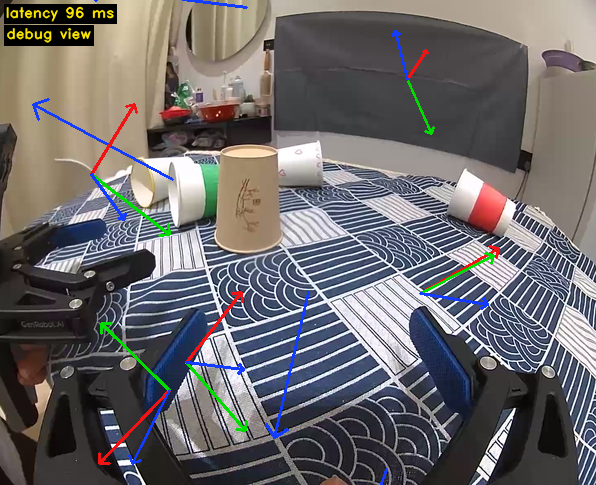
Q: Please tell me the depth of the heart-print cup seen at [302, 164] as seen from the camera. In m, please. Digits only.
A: 0.343
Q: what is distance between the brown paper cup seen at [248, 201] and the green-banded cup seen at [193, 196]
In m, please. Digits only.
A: 0.078
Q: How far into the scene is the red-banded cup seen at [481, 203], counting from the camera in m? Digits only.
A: 0.256
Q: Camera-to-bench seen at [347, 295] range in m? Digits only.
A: 0.183
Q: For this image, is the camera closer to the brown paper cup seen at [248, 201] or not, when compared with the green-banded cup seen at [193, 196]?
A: Yes.
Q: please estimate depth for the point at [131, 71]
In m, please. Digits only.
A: 0.849
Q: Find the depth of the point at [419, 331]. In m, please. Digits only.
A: 0.099
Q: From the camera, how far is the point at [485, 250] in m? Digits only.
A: 0.236
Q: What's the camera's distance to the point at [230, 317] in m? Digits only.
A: 0.161
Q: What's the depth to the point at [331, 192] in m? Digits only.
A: 0.364
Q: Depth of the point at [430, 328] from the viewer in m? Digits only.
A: 0.089
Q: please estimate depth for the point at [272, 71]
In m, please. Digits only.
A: 1.002
